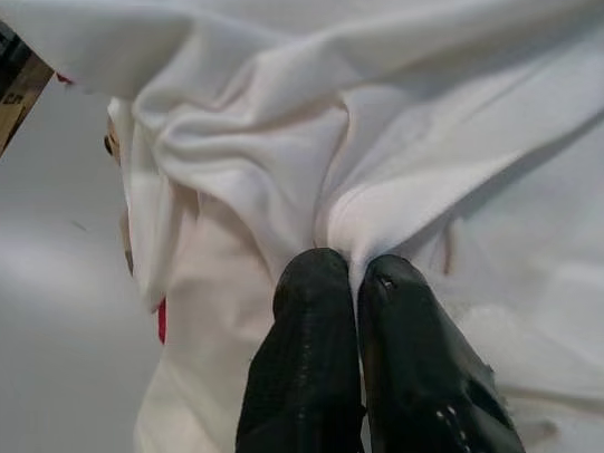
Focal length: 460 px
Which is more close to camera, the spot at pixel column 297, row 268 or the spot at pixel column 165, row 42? It looks like the spot at pixel column 297, row 268 is nearer.
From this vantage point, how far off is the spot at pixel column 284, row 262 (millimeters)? The spot at pixel column 284, row 262 sits about 107 mm away.
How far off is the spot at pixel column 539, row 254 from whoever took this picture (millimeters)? I'd say 111 mm.
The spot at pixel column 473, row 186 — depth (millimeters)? Approximately 106 mm.
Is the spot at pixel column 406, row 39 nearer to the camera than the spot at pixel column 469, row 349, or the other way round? It's the spot at pixel column 469, row 349.
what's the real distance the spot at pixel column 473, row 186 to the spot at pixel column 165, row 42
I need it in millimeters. Roughly 82 mm.
